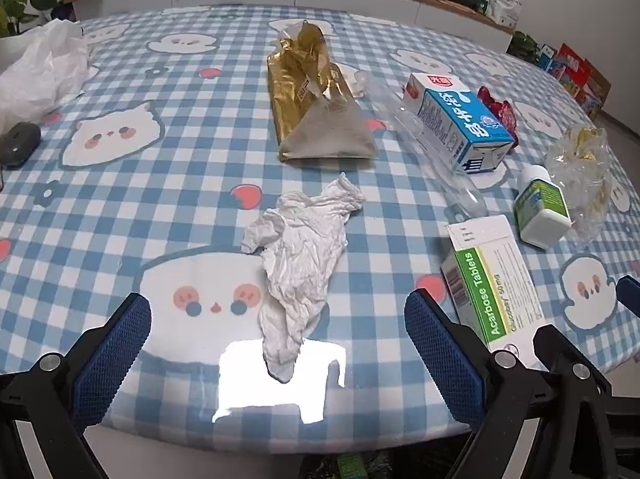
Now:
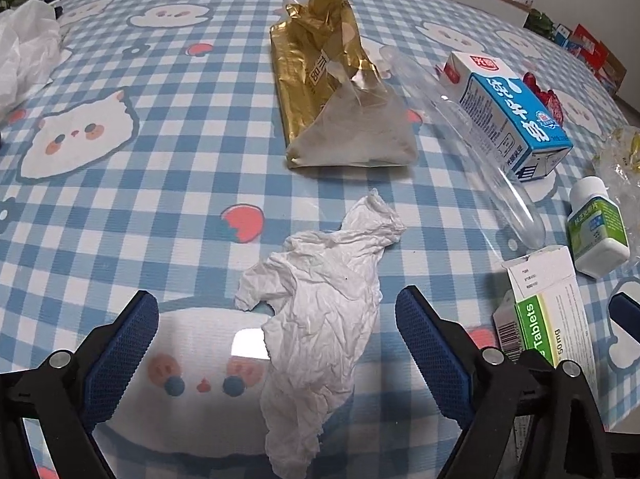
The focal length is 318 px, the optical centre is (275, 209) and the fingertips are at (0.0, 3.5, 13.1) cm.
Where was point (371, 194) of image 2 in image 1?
[340, 178]
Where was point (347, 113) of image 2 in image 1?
[320, 116]
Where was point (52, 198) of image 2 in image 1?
[94, 180]
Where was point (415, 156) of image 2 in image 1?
[375, 151]
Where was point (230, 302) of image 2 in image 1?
[237, 248]
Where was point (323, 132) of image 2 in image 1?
[304, 131]
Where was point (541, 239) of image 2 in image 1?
[484, 213]
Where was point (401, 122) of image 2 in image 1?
[360, 123]
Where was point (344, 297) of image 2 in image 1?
[318, 235]
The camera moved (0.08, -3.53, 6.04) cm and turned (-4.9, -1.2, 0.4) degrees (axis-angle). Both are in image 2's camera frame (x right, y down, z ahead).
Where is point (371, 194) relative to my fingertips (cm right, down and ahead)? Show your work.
In image 1: (340, 178)
Lens distortion: small
Without the rotation = (340, 178) rotated by (4.9, 1.2, -0.4) degrees = (347, 150)
Shift in y = 150 - 194 = -44 px
Pixels from centre = 150 - 209 = -59 px
Depth = (focal length × move down - pixels from centre × move ahead) / shift = (318 × (-3.53) - (-59) × 6.04) / (-44) = (-1122.54 - (-356.36)) / (-44) = -766.18 / (-44) = 17.4 cm
Right of the camera = (x - centre x) × depth / focal length = (371 - 275) × 17.4 / 318 = 5.3 cm
Down from the camera = (y - centre y) × depth / focal length = (194 - 209) × 17.4 / 318 = -0.8 cm
From the fingertips = (right, down, depth) - fingertips = (5.3, -0.8, 17.4) - (0.0, 3.5, 13.1) = (5.3, -4.3, 4.3) cm
Is that point where the fingertips would close? no
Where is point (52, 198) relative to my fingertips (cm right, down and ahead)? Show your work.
In image 1: (94, 180)
Lens distortion: too large to triangulate
Depth ≈ 17.0 cm
Right of the camera ≈ -14.6 cm
Down from the camera ≈ -0.8 cm
From the fingertips = (right, down, depth) - fingertips = (-14.6, -0.8, 17.0) - (0.0, 3.5, 13.1) = (-14.6, -4.3, 3.9) cm
Is that point where the fingertips would close? no
